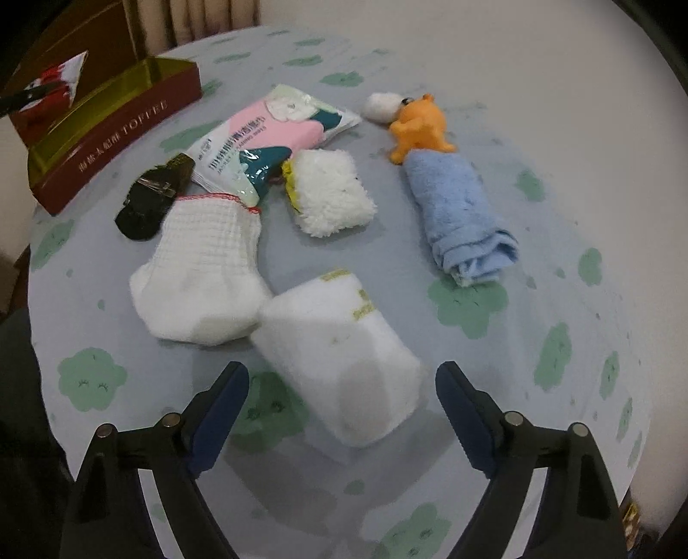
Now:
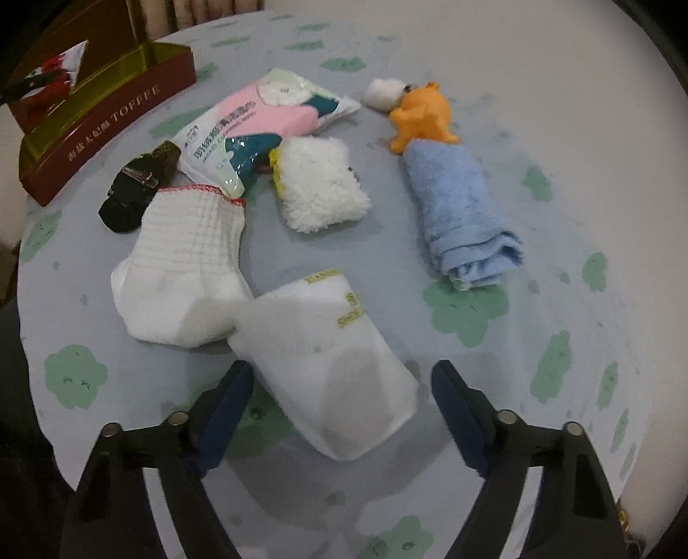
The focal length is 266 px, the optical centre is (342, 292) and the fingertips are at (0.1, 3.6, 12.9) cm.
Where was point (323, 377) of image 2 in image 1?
[338, 369]
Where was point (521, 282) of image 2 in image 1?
[518, 278]
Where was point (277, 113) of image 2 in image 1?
[287, 128]
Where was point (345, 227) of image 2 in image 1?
[354, 231]
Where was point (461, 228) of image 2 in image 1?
[461, 228]
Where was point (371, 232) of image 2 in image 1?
[377, 235]
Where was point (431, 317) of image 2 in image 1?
[436, 313]
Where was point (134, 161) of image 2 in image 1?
[149, 173]
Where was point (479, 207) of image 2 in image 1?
[477, 209]
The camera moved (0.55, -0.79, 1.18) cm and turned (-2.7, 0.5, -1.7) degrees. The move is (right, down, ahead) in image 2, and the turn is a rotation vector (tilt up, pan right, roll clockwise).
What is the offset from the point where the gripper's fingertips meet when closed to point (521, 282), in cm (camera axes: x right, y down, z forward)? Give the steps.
Match in image 1: (518, 278)
Lens distortion: significant, but it mostly cancels in the depth
Without the rotation = (518, 278) rotated by (2.7, -0.5, 1.7) degrees = (516, 271)
Parallax in y = 271 - 282 = -11 px
Pixels from centre = 271 - 292 = -21 px
Depth = (focal length * move down - pixels from centre * move ahead) / parallax = (266 * (-0.79) - (-21) * 1.18) / (-11) = (-210.14 - (-24.78)) / (-11) = -185.36 / (-11) = 16.9 cm
Right of the camera: about 13.6 cm
Down from the camera: about -0.7 cm
From the fingertips = (right, down, depth) - fingertips = (13.6, -0.7, 16.9) - (0.1, 3.6, 12.9) = (13.5, -4.3, 4.0) cm
Between the fingers? no
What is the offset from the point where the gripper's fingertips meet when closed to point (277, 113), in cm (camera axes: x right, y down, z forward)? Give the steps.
Match in image 1: (287, 128)
Lens distortion: too large to triangulate
Depth: about 15.1 cm
Right of the camera: about -4.5 cm
Down from the camera: about -12.4 cm
From the fingertips = (right, down, depth) - fingertips = (-4.5, -12.4, 15.1) - (0.1, 3.6, 12.9) = (-4.6, -16.0, 2.2) cm
Between the fingers? no
